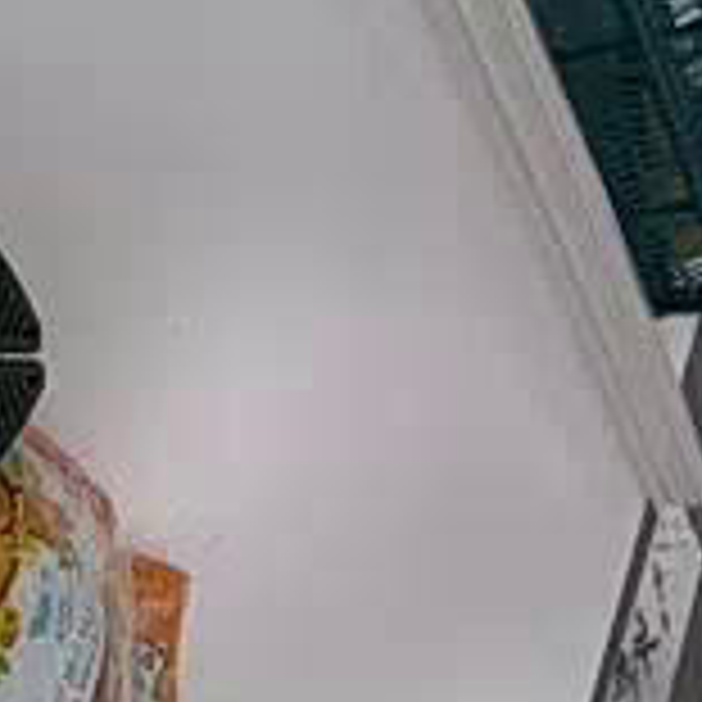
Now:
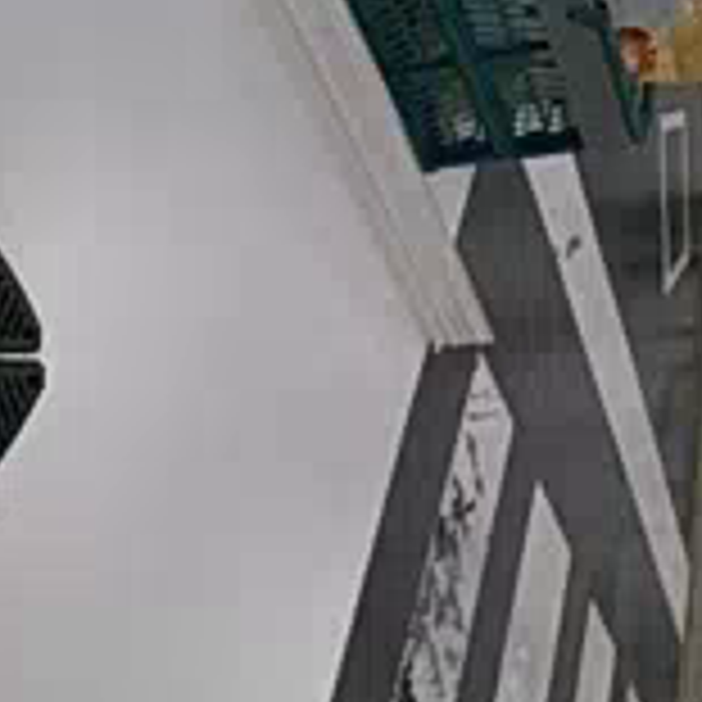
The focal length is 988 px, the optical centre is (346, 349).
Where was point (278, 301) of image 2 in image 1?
[496, 463]
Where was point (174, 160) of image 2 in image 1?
[399, 317]
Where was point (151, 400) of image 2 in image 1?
[361, 578]
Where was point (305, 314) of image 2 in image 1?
[523, 477]
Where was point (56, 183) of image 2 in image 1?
[281, 346]
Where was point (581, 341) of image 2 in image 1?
out of view
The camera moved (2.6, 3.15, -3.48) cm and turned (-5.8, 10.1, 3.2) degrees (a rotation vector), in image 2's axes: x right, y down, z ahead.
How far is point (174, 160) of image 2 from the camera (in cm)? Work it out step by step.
In image 1: (399, 317)
Lens distortion: small
With the camera's turn undone = (399, 317) rotated by (5.8, -10.1, -3.2) degrees = (219, 217)
Shift in y = 217 − 160 = 57 px
Pixels from centre = 217 − 349 = -132 px
Depth = (focal length × move down − pixels from centre × move ahead) ÷ shift = (988 × 3.15 − (-132) × (-3.48)) ÷ 57 = (3112.2 − 459.36) ÷ 57 = 2652.84 ÷ 57 = 46.5 cm
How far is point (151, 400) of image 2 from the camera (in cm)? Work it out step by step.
In image 1: (361, 578)
Lens distortion: small
With the camera's turn undone = (361, 578) rotated by (5.8, -10.1, -3.2) degrees = (197, 480)
Shift in y = 480 − 400 = 80 px
Pixels from centre = 480 − 349 = 131 px
Depth = (focal length × move down − pixels from centre × move ahead) ÷ shift = (988 × 3.15 − 131 × (-3.48)) ÷ 80 = (3112.2 − (-455.88)) ÷ 80 = 3568.08 ÷ 80 = 44.6 cm
